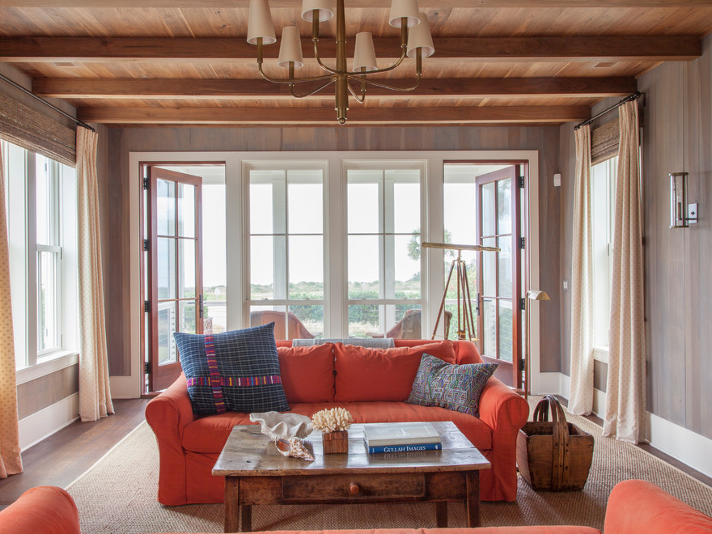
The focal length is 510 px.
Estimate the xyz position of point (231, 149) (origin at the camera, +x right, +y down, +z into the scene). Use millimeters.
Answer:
(-1178, -1114, 4760)

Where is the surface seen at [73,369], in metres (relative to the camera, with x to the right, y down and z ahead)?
(-2.32, 0.84, 4.09)

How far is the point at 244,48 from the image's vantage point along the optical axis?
3045 millimetres

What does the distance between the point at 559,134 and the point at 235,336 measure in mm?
3712

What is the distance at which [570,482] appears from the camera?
278 centimetres

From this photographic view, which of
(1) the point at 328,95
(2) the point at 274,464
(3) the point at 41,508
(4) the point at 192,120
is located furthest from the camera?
(4) the point at 192,120

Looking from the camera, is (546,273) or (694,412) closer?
(694,412)

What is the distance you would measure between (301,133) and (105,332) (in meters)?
2.52

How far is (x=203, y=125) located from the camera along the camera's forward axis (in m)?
4.70

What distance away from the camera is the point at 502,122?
15.2ft

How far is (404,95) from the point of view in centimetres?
391

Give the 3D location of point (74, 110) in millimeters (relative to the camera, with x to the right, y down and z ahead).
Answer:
(-2394, -1329, 4222)

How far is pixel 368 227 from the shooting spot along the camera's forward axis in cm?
486

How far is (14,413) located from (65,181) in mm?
1942

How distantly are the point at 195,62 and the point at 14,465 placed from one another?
2.74m

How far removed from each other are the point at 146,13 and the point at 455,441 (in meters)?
2.71

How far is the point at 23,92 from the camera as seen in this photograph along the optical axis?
350 centimetres

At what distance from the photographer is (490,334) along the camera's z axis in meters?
5.39

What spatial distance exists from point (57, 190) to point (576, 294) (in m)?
4.45

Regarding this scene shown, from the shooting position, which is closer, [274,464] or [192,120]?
[274,464]

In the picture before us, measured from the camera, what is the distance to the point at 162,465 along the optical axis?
2.57m

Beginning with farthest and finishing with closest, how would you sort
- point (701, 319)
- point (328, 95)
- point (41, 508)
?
point (328, 95) > point (701, 319) > point (41, 508)

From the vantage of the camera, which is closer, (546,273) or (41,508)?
(41,508)
